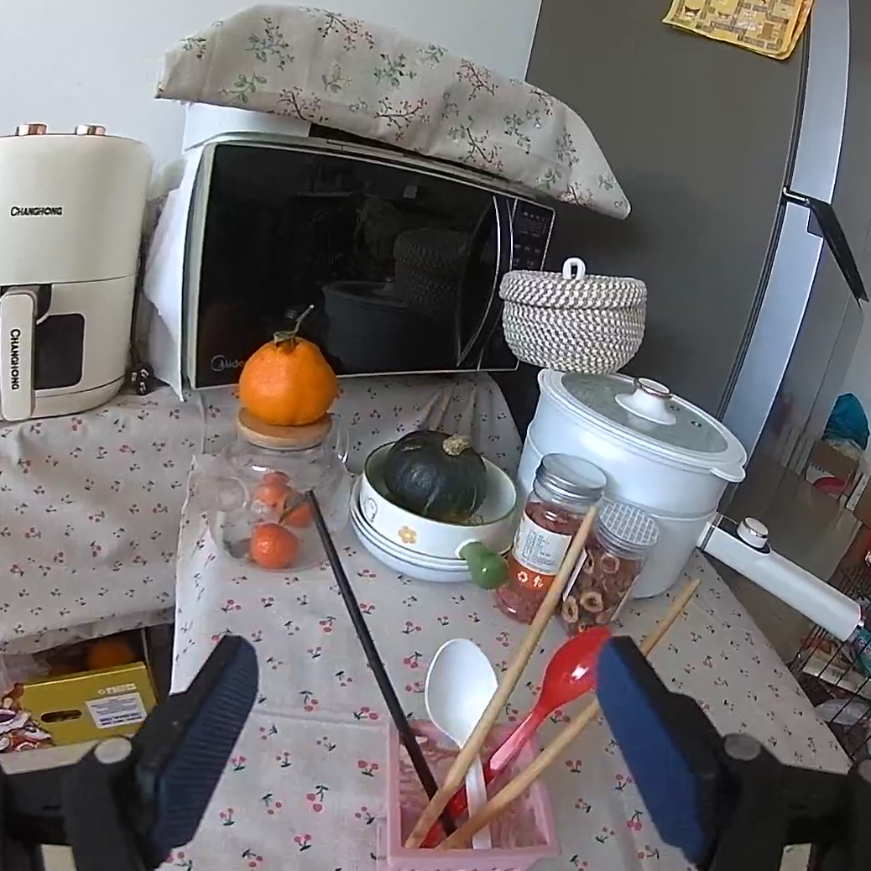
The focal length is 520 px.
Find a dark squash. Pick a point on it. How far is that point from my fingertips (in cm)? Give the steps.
Where the fingertips would meet: pixel (423, 643), depth: about 13.1 cm
Dark squash: pixel (435, 485), depth: about 45.6 cm
Ahead = object depth - fingertip depth = 45.6 - 13.1 = 32.5 cm
Right of the fingertips: about 1.0 cm
Down from the fingertips: about -5.5 cm
Distance = sqrt(ahead^2 + right^2 + down^2) = sqrt(32.5^2 + 1.0^2 + (-5.5)^2) = 33.0 cm
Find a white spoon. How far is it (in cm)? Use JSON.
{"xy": [462, 695], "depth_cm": 23.5}
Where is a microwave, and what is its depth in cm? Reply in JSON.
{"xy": [356, 258], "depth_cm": 48.5}
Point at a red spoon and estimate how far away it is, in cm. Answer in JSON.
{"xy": [561, 678], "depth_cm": 24.2}
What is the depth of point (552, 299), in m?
0.471
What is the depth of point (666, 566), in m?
0.479
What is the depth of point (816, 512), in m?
1.789
